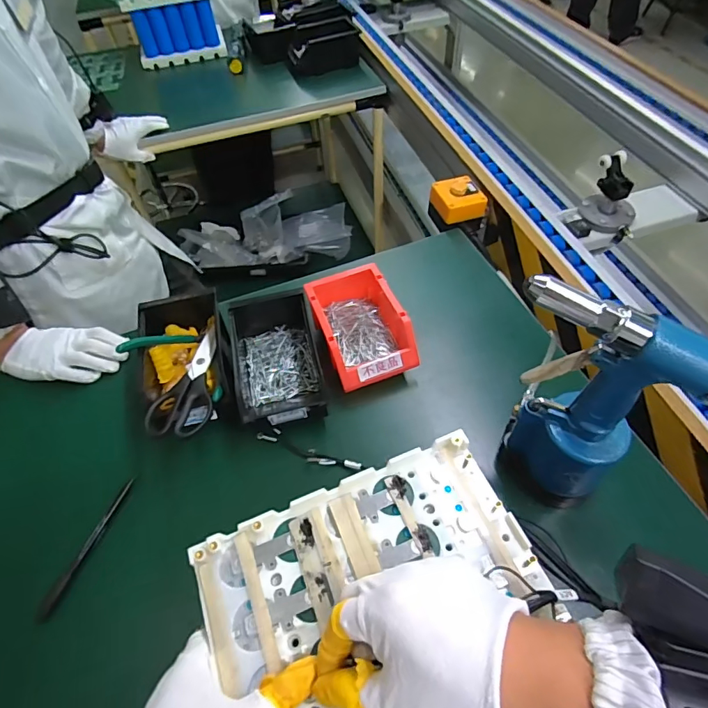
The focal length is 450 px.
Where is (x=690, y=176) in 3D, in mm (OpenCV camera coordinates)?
(777, -409, 1043)

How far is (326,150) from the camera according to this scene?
224.6 centimetres

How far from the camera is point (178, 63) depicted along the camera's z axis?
1.42 metres

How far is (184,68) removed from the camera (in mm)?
1432

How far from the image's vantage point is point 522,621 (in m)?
0.25

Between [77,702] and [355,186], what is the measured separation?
206.5cm

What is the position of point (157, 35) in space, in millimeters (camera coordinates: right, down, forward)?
(-600, -973, 1384)

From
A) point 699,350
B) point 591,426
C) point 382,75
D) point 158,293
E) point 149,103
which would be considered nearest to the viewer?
point 699,350

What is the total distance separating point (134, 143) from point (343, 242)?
873mm

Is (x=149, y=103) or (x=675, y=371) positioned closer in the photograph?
(x=675, y=371)

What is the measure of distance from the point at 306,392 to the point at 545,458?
0.30 meters

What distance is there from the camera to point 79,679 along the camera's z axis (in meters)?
0.43

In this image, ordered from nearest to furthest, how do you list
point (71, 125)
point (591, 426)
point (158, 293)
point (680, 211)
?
point (591, 426) < point (71, 125) < point (158, 293) < point (680, 211)

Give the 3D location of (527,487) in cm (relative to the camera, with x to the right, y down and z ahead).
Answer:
(20.1, 15.5, 52.5)

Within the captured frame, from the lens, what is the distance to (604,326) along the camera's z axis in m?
0.32

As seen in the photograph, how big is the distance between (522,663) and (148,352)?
1.757 ft

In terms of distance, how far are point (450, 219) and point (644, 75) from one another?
987mm

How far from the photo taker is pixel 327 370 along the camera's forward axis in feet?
1.99

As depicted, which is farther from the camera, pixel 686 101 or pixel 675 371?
pixel 686 101

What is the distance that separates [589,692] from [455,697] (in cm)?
6.5

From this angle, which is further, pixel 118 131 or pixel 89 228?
pixel 118 131

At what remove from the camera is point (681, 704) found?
8.27 inches

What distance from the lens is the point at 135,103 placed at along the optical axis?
4.729 feet
